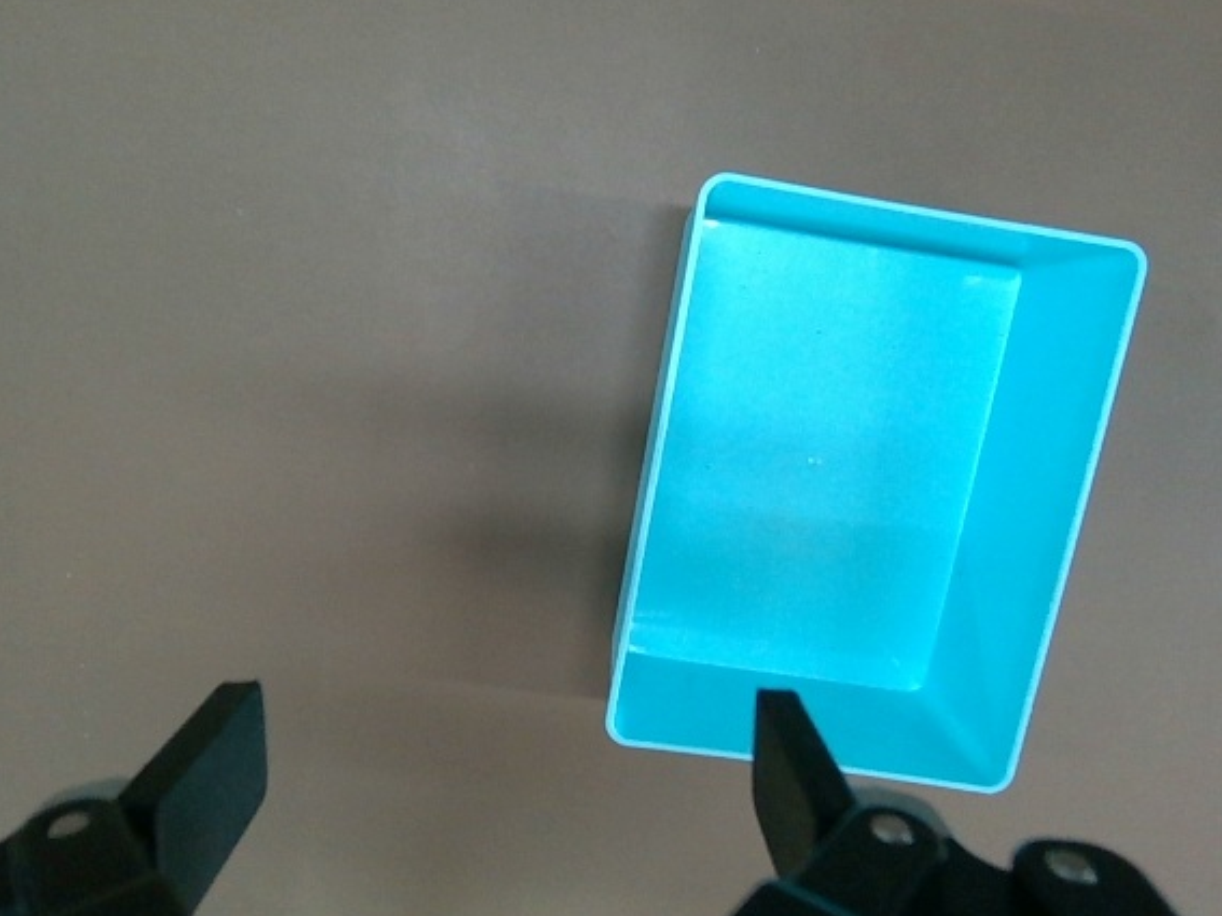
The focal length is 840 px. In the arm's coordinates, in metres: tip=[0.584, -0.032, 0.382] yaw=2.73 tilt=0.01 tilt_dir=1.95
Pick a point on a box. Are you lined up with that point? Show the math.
Box: at (1052, 511)
Where the gripper would land: (545, 425)
Error right in the image: about 0.283 m
Error up in the image: about -0.038 m
Image right, in the arm's axes = (cos(yaw), sin(yaw)) = (cos(2.73), sin(2.73)) = (-0.916, 0.400)
Image up, in the arm's axes = (-sin(yaw), cos(yaw)) = (-0.400, -0.916)
Move = error right * image right + error up * image up = 0.283 * (-0.916, 0.400) + (-0.038) * (-0.400, -0.916) = (-0.244, 0.148) m
New position = tip + move = (0.584, -0.032) + (-0.244, 0.148) = (0.340, 0.116) m
Distance to move = sqrt((-0.244)^2 + 0.148^2) = 0.285 m
Lined up (within 0.02 m)? 0.285 >= 0.02, so no
